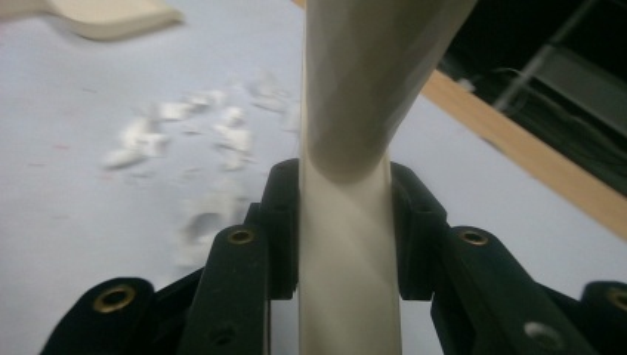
Prompt: i need the depth for the spot at (342,210)
(Unit: millimetres) Leave out the unit.
Response: 89

Prompt: Estimate, in the real 3D scene, the distance from the spot at (342,210) to the spot at (512,265). (Unit: millimetres) Leave out the unit.
Response: 42

Prompt: Need depth of the spot at (463,53) from the camera. (Unit: millimetres) Leave out the unit.
Response: 1668

Prompt: Not the pixel distance, the real one: how far is the spot at (463,53) from the spot at (247,188), in millimetres? Leave out the unit.
Response: 1778

Prompt: How far does the spot at (417,337) sit from the spot at (79,34), in millimetres? Leave out the unit.
Response: 389

Prompt: Is the spot at (247,188) located more distant from the camera compared to the spot at (79,34)? Reply YES or NO.
Response: NO

